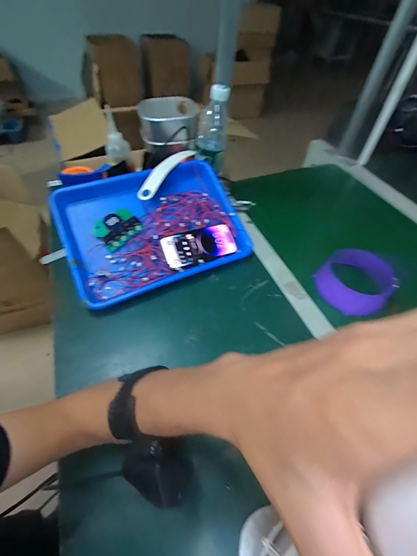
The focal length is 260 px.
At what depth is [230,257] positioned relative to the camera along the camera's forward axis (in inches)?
20.07

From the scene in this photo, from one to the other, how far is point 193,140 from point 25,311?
1001 millimetres

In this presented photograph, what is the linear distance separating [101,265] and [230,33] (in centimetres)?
50.0

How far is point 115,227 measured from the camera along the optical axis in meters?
0.503

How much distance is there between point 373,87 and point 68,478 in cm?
99.3

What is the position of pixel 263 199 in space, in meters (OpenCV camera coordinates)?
(0.151, -0.218, 0.723)

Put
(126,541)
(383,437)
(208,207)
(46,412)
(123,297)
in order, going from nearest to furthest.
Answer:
(383,437) < (46,412) < (126,541) < (123,297) < (208,207)

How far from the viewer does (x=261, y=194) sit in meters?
0.729

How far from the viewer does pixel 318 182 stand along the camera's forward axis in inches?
32.73

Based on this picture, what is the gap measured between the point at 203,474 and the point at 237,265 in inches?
13.03

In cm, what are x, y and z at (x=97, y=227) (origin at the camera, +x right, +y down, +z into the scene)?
(-21.2, -9.6, 50.1)

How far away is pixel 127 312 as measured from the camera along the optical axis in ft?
1.496

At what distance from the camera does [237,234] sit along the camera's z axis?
53.2 cm

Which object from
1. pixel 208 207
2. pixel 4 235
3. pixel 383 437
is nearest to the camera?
pixel 383 437

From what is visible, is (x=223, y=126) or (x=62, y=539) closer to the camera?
(x=62, y=539)

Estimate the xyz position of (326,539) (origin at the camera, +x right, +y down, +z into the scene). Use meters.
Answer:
(0.041, 0.092, 0.091)

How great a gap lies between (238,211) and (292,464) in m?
0.556

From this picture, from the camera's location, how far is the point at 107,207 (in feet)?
1.735

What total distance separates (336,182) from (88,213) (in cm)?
73.9

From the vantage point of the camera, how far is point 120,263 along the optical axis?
490 millimetres

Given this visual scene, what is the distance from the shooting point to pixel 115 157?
66.8 cm

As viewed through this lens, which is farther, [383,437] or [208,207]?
[208,207]

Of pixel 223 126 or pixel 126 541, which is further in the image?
pixel 223 126
